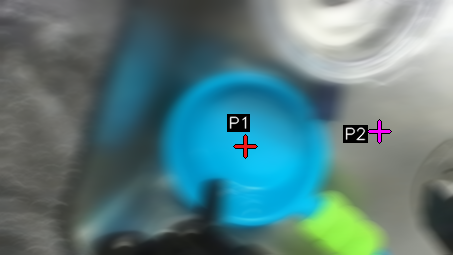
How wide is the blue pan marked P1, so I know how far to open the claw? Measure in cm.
For the blue pan marked P1, the width is 12.0 centimetres.
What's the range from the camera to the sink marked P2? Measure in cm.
Seen from the camera, the sink marked P2 lies at a depth of 29.9 centimetres.
